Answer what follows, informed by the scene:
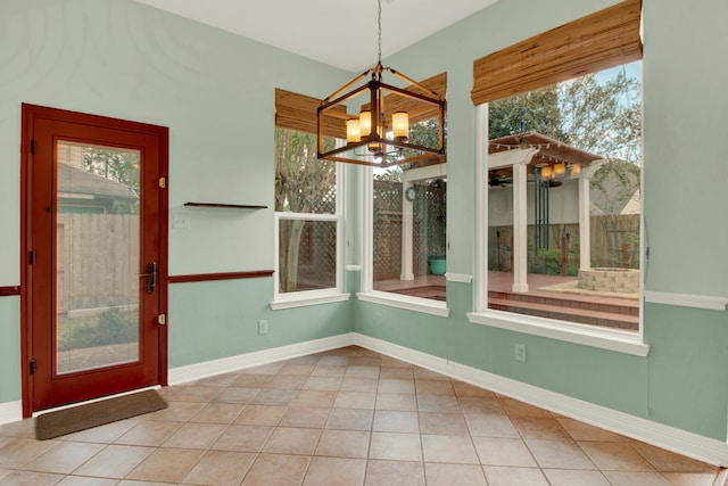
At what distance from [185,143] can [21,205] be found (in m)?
1.20

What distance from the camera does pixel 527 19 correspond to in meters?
2.97

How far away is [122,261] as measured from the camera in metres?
3.11

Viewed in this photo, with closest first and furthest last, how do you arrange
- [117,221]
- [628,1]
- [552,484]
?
[552,484], [628,1], [117,221]

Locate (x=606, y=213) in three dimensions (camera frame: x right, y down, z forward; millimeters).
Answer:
(1634, -199, 2701)

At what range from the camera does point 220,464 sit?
215cm

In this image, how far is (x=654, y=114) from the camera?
236cm

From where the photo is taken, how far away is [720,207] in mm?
2143

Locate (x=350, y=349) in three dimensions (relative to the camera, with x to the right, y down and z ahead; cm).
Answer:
(-14, 115, 432)

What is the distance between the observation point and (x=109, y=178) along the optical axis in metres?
3.04

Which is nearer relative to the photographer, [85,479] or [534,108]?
[85,479]

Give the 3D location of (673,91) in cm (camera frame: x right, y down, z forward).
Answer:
(177, -86, 229)

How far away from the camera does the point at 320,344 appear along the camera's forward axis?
4266 mm

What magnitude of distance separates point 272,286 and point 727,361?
3.35m

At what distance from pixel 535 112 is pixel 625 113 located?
0.63 metres

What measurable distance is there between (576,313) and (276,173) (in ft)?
9.50

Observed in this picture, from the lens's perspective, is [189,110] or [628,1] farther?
[189,110]

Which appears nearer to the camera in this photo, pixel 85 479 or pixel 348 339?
pixel 85 479

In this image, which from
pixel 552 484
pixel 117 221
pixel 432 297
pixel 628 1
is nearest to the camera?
pixel 552 484

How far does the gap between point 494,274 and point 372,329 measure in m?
1.55

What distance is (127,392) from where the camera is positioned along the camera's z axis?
311cm

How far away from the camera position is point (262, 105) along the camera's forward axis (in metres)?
3.81

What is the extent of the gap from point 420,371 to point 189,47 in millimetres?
3440
